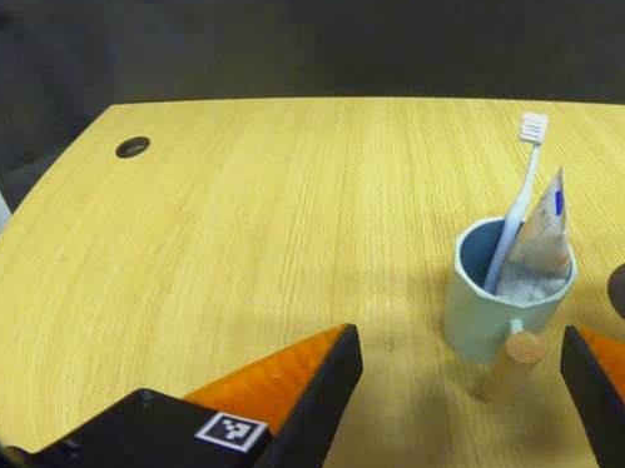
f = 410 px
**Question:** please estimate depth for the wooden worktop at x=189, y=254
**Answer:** Around 16.1 in.

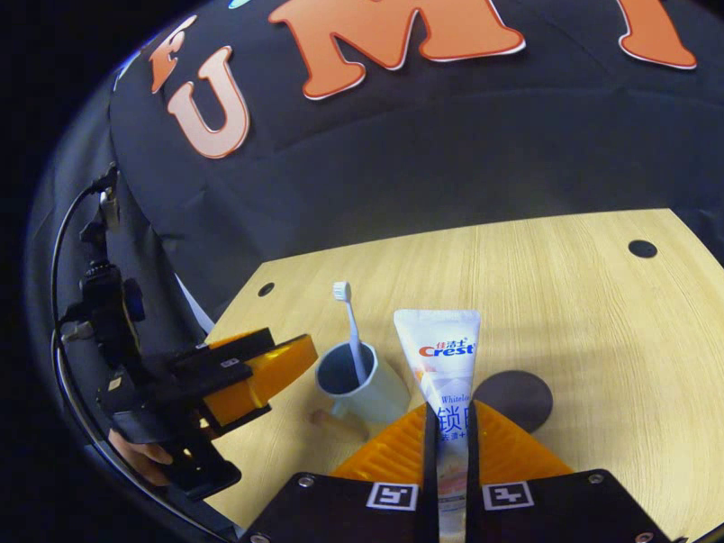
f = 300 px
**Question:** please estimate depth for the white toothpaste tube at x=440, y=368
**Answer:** Around 5.2 in.

